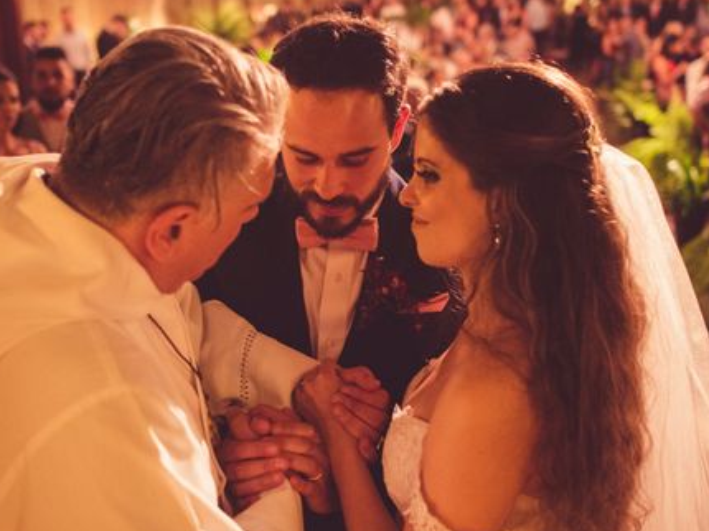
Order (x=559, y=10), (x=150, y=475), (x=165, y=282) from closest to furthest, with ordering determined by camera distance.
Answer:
(x=150, y=475), (x=165, y=282), (x=559, y=10)

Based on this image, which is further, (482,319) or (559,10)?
(559,10)

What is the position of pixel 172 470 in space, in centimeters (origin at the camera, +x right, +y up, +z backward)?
(-24, -27, -117)

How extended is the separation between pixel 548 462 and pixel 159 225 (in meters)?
0.85

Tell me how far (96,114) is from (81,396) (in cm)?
39

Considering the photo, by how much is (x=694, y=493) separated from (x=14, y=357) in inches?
63.0

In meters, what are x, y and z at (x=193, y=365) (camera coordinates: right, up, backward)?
(-0.28, -0.17, -1.54)

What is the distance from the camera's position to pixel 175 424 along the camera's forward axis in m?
1.22

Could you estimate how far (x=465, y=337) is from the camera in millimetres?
1766

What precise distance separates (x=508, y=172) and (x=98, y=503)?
95 cm

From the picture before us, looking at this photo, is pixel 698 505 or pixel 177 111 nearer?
pixel 177 111

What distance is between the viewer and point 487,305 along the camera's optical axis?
1746mm

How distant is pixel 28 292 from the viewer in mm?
1211

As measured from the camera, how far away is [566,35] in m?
16.9

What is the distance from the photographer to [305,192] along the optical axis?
7.46 feet

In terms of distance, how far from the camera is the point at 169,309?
1444 millimetres

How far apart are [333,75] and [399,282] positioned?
54 cm

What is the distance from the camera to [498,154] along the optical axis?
5.47 ft

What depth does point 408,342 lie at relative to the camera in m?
2.23

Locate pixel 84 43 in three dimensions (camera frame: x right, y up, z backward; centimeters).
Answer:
(-390, 321, -1274)

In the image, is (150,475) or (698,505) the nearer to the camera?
(150,475)

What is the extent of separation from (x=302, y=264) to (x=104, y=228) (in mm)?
1000

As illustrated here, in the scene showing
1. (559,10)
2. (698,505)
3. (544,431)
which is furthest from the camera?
(559,10)
